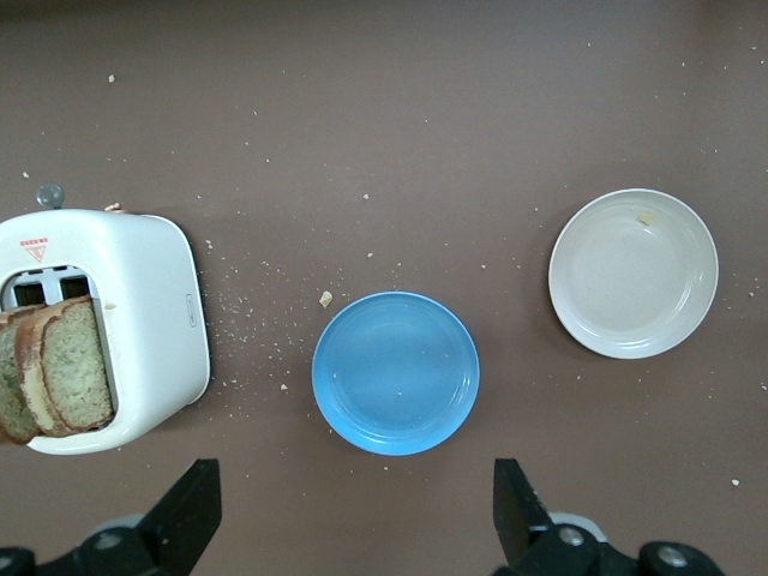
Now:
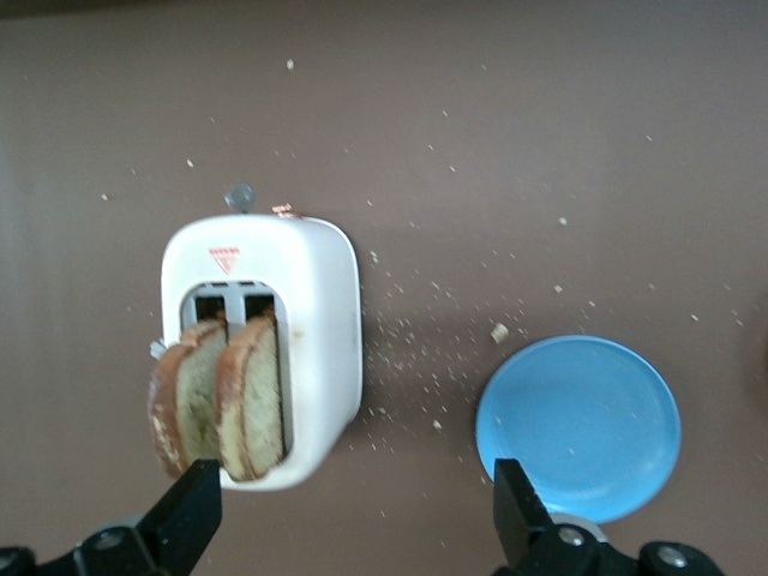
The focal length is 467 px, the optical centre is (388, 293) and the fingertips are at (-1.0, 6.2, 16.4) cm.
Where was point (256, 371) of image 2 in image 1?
[64, 338]
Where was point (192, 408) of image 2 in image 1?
[6, 378]
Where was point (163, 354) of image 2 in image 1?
out of view
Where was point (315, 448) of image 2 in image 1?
[143, 406]
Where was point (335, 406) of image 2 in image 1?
[166, 371]
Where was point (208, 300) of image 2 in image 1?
[29, 288]
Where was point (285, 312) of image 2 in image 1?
[96, 289]
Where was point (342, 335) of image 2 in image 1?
[171, 311]
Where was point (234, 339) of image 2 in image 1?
[39, 312]
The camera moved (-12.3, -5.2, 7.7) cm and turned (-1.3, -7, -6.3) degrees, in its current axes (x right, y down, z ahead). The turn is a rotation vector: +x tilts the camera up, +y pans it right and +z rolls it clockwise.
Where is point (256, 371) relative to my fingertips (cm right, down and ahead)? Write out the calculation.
Match in image 1: (64, 338)
Lens distortion: small
With the camera's turn undone = (64, 338) rotated by (1.3, 7, 6.3) degrees = (140, 294)
Disparity in x = 140 - 256 = -116 px
Pixels from centre = 140 - 388 = -248 px
Depth = (focal length * move right - pixels from centre * move ahead) / disparity = (467 * (-12.3) - (-248) * 7.7) / (-116) = (-5744.1 - (-1909.6)) / (-116) = -3834.5 / (-116) = 33.1 cm
Right of the camera = (x - centre x) * depth / focal length = (256 - 388) * 33.1 / 467 = -9.4 cm
Down from the camera = (y - centre y) * depth / focal length = (371 - 293) * 33.1 / 467 = 5.5 cm
From the fingertips = (right, down, depth) - fingertips = (-9.4, 5.5, 33.1) - (-1.0, 6.2, 16.4) = (-8.4, -0.7, 16.7) cm
Between the fingers? no
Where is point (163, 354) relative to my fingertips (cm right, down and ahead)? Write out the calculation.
Match in image 1: out of view, so can't triangulate
Estimated depth: about 31.3 cm
Right of the camera: about -15.2 cm
Down from the camera: about 4.2 cm
From the fingertips = (right, down, depth) - fingertips = (-15.2, 4.2, 31.3) - (-1.0, 6.2, 16.4) = (-14.2, -2.0, 14.9) cm
Between the fingers? no
